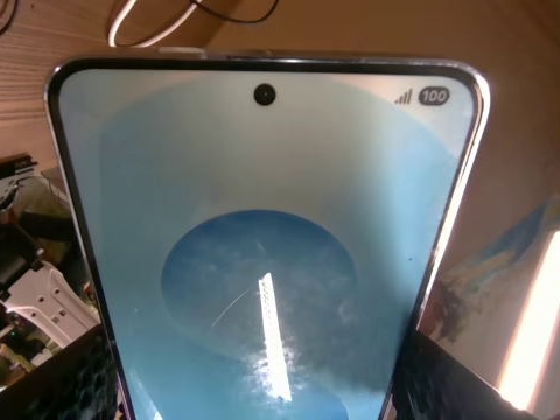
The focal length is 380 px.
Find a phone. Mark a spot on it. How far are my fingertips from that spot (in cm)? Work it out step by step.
Where the fingertips would meet: at (253, 345), depth ~ 9.5 cm
Phone: at (265, 173), depth ~ 6.8 cm
Ahead = object depth - fingertip depth = 6.8 - 9.5 = -2.7 cm
Right of the fingertips ~ 0.2 cm
Down from the fingertips ~ -4.0 cm
Straight-line distance = sqrt(ahead**2 + right**2 + down**2) = sqrt((-2.7)**2 + 0.2**2 + (-4.0)**2) = 4.8 cm
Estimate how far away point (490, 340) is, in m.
2.070
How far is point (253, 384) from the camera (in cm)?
9.3
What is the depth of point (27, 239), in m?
0.468
